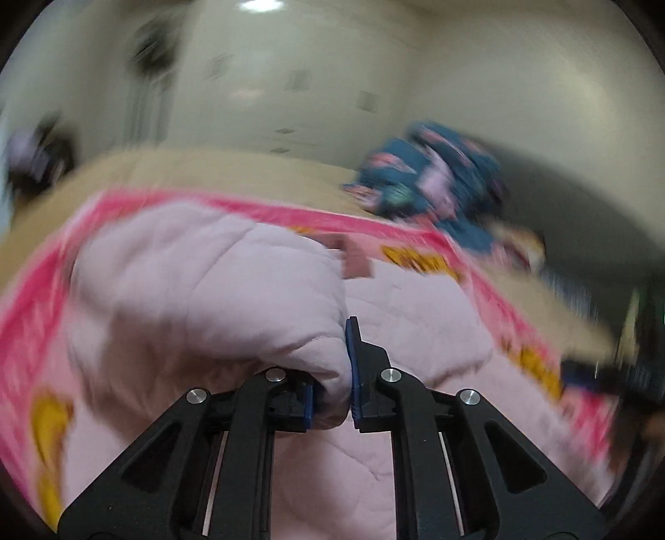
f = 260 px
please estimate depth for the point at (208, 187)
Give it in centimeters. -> 71.1 cm.
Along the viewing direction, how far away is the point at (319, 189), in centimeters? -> 102.0 cm.
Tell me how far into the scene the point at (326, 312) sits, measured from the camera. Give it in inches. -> 3.6 in.
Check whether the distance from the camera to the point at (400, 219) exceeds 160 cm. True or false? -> False.
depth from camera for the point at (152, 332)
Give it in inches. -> 3.3 in.
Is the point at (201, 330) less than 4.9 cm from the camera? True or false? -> False.
